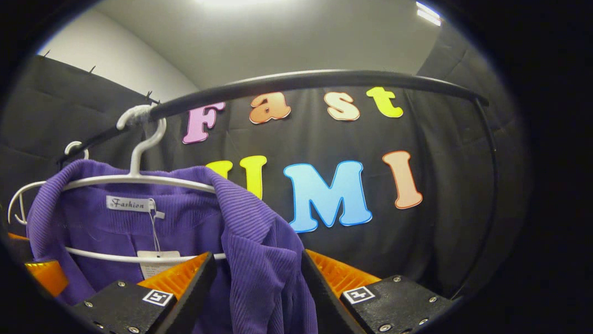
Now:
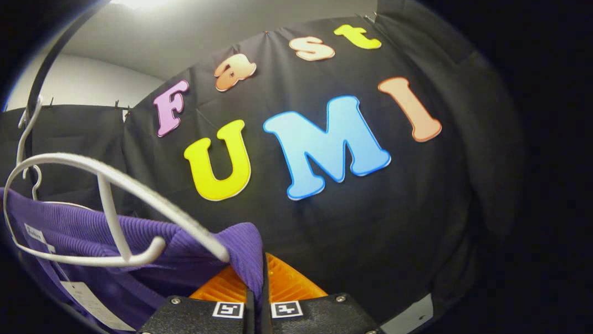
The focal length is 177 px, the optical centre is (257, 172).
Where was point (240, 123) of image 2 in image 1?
[263, 159]
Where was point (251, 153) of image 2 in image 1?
[266, 187]
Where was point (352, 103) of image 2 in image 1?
[357, 168]
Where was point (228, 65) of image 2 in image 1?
[265, 100]
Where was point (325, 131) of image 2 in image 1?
[329, 187]
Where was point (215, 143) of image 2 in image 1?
[236, 169]
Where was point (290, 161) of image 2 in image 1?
[296, 203]
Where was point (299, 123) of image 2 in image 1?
[312, 175]
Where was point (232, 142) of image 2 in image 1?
[252, 173]
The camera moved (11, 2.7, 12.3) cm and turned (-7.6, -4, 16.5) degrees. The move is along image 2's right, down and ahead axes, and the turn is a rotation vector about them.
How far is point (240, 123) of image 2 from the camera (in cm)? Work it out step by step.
Same point in image 1: (263, 159)
Lens distortion: too large to triangulate
Depth by eye ≈ 65.4 cm
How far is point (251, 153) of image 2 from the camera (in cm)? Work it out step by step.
Same point in image 1: (266, 187)
Lens distortion: small
Without the rotation = (266, 187) rotated by (7.6, 4, -16.5) degrees = (279, 159)
Shift in x = 279 - 251 = 28 px
Pixels from centre = 279 - 257 = 22 px
Depth = (focal length * move right - pixels from centre * move ahead) / shift = (177 * 11 - 22 * 12.3) / 28 = (1947 - 270.6) / 28 = 1676.4 / 28 = 59.9 cm
